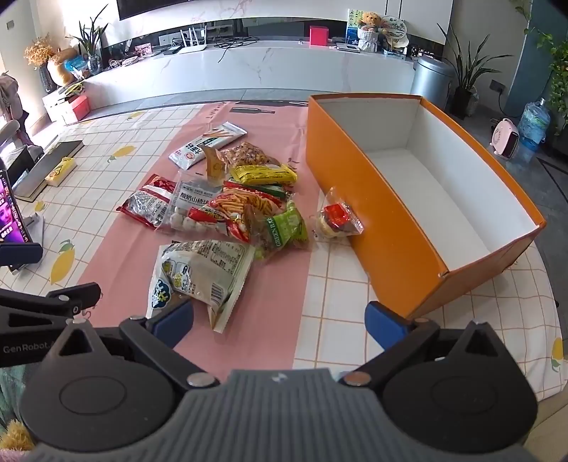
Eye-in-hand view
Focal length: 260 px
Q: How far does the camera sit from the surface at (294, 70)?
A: About 1448 millimetres
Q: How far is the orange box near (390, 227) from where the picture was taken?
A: About 224 millimetres
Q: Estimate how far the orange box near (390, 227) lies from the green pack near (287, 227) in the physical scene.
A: About 114 millimetres
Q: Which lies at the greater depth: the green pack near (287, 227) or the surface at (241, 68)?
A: The surface at (241, 68)
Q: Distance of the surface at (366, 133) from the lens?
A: About 403 millimetres
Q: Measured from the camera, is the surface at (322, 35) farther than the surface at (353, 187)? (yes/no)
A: Yes
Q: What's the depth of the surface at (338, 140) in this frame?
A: About 283 millimetres
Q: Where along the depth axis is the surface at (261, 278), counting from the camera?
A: About 292 millimetres
